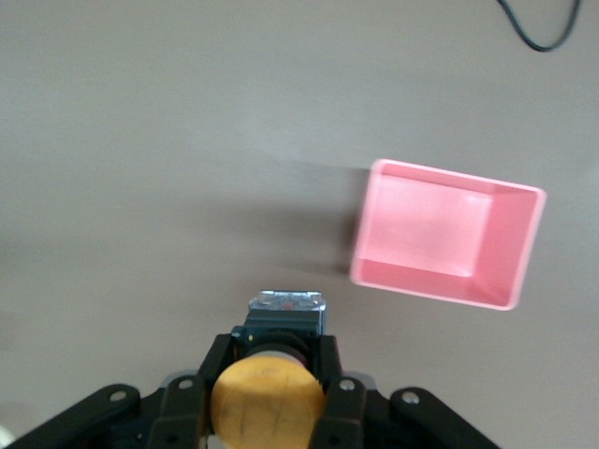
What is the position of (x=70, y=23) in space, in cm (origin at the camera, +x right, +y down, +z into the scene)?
(-22.7, -19.8, 35.2)

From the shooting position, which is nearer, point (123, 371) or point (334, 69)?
point (334, 69)

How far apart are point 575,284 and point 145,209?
46.5 cm

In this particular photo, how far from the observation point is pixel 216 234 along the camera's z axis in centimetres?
38.0

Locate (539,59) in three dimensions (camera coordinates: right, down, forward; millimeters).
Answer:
(235, -165, 354)

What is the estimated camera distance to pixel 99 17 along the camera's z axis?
351 millimetres

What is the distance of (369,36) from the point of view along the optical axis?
352 millimetres

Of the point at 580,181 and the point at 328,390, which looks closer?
the point at 328,390

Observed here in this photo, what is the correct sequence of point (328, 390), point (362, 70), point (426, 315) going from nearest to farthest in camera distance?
point (328, 390), point (362, 70), point (426, 315)

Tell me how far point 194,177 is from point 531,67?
35.4cm

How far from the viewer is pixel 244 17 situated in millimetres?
350

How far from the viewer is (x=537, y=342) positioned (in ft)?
1.299

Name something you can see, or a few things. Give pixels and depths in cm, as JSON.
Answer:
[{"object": "yellow button", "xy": [268, 402], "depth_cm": 11.4}]

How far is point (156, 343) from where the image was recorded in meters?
0.397

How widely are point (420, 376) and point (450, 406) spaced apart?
0.167ft

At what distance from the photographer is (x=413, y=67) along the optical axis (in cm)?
35.6

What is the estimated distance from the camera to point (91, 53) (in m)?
0.355

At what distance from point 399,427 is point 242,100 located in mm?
328
